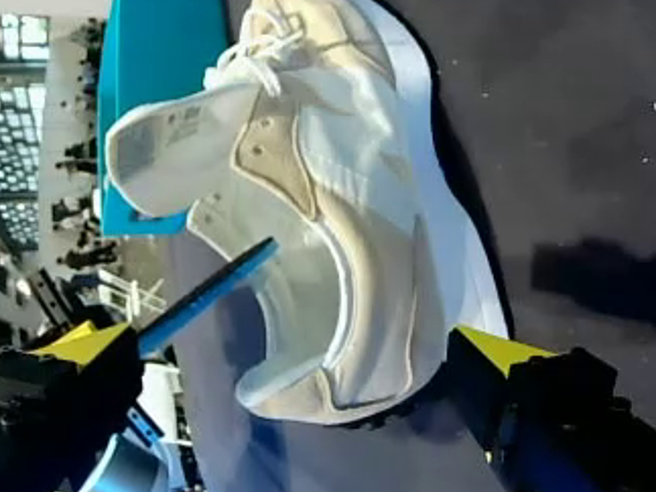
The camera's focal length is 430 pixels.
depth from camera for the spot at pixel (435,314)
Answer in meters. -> 0.185
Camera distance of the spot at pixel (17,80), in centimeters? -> 525.9
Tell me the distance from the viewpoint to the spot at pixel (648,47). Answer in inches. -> 4.7
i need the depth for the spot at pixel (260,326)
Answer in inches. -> 17.8
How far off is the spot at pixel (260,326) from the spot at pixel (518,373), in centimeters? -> 39.4
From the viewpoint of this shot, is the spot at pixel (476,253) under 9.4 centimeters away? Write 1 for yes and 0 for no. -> 0
